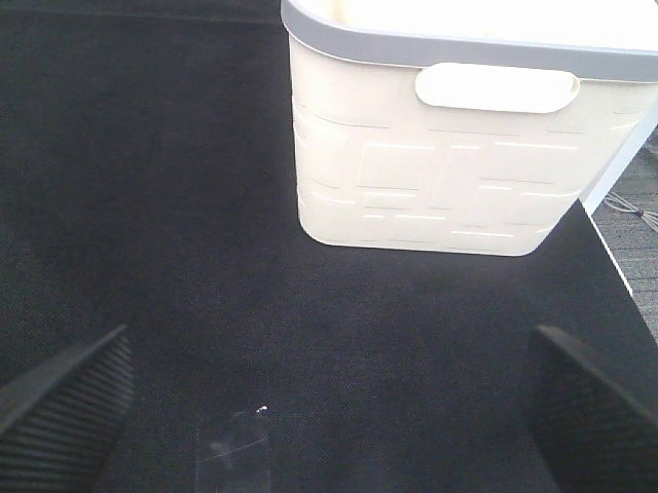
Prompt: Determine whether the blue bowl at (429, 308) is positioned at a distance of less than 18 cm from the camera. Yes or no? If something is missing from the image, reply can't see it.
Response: can't see it

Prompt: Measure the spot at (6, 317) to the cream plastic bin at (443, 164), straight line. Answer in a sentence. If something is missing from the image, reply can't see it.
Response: A straight line from the spot at (6, 317) to the cream plastic bin at (443, 164) would be 31.7 cm long.

